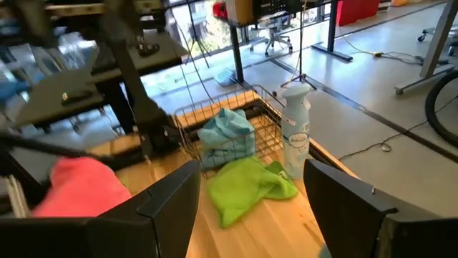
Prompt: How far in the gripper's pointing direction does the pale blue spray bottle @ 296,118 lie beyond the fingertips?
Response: 34.9 cm

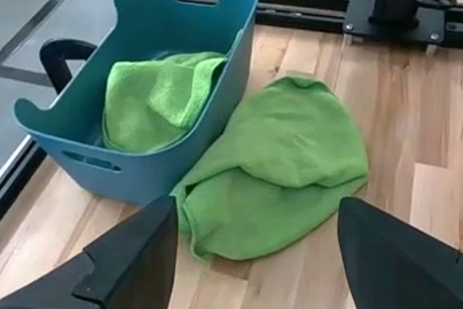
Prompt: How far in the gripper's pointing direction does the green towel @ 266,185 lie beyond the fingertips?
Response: 28.8 cm

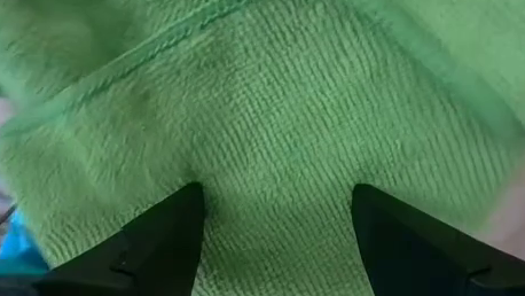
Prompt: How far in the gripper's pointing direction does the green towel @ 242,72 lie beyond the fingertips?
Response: 0.7 cm

